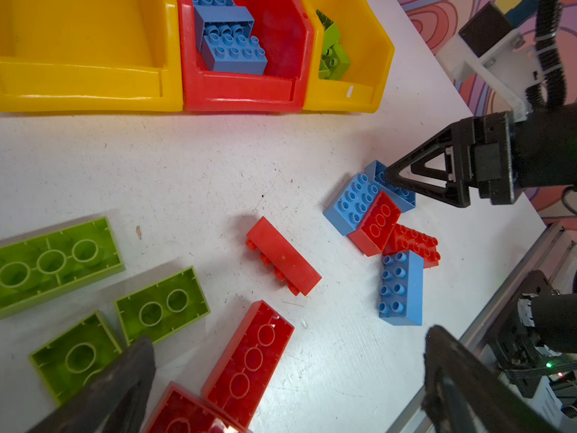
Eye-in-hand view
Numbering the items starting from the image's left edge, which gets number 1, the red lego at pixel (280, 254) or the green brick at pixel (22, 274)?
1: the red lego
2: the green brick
2: the green brick
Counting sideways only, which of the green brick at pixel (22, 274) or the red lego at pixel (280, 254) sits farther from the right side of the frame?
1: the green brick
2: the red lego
1: the green brick
